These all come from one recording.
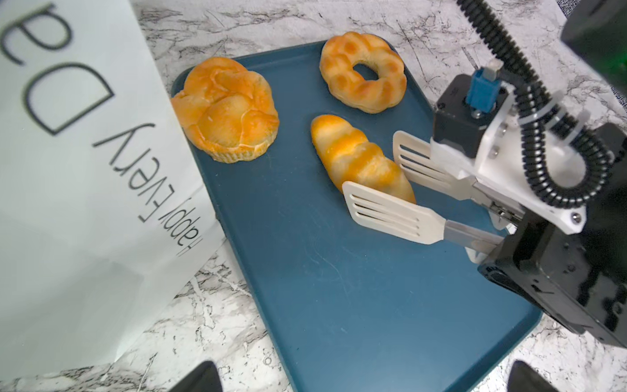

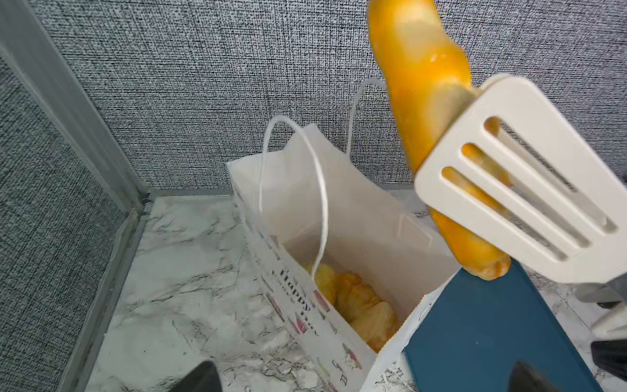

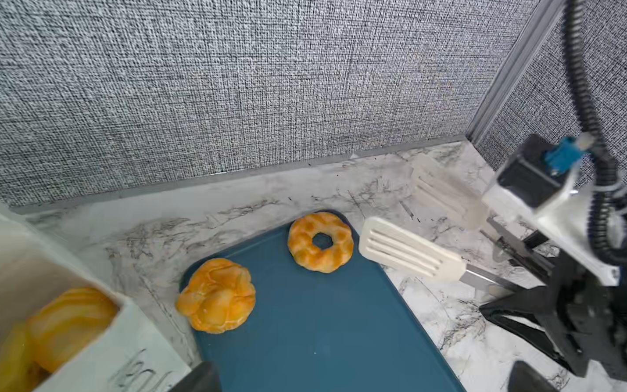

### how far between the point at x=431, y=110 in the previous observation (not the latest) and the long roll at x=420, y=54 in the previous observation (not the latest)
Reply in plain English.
The distance separating the point at x=431, y=110 in the previous observation (not the latest) and the long roll at x=420, y=54 in the previous observation (not the latest) is roughly 2.1 cm.

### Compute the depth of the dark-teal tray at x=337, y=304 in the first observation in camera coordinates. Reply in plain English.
The z-distance from the camera to the dark-teal tray at x=337, y=304 in the first observation is 26.1 cm.

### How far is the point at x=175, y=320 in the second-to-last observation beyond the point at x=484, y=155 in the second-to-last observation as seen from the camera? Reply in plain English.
The front-to-back separation from the point at x=484, y=155 in the second-to-last observation back to the point at x=175, y=320 in the second-to-last observation is 37.1 cm.

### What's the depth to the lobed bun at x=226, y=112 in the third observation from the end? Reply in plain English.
Relative to the camera, the lobed bun at x=226, y=112 in the third observation from the end sits at a depth of 26.3 cm.

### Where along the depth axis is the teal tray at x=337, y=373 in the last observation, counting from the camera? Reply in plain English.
The teal tray at x=337, y=373 in the last observation lies at roughly 37.3 cm from the camera.

